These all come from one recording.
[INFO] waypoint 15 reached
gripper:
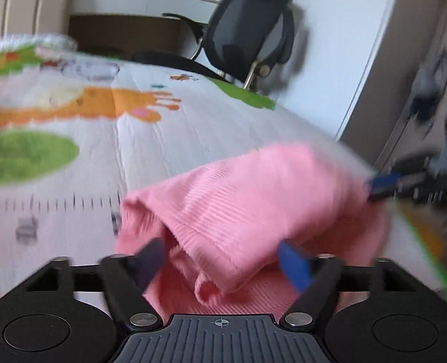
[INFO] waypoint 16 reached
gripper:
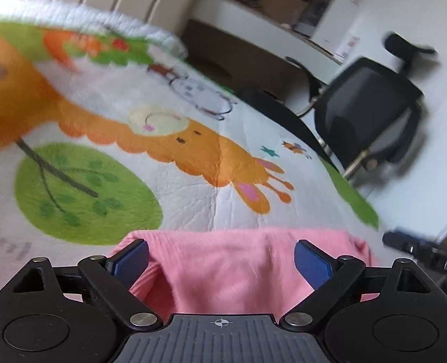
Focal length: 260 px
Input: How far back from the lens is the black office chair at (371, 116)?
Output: 90.3 centimetres
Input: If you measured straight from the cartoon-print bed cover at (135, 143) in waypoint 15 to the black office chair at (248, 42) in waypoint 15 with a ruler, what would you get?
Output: 91.2 centimetres
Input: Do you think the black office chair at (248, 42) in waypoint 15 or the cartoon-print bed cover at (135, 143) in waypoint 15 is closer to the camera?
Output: The cartoon-print bed cover
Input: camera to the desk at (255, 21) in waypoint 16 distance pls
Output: 123.7 centimetres
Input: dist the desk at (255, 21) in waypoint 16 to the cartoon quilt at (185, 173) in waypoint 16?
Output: 126.2 centimetres
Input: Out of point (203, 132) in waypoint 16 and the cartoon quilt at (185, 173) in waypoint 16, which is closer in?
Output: The cartoon quilt at (185, 173) in waypoint 16
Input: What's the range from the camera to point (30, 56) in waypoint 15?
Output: 54.6 centimetres
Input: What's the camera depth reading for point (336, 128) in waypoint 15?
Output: 95.4 centimetres
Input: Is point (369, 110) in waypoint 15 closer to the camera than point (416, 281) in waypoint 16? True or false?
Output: False
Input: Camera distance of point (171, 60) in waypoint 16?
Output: 68.2 centimetres
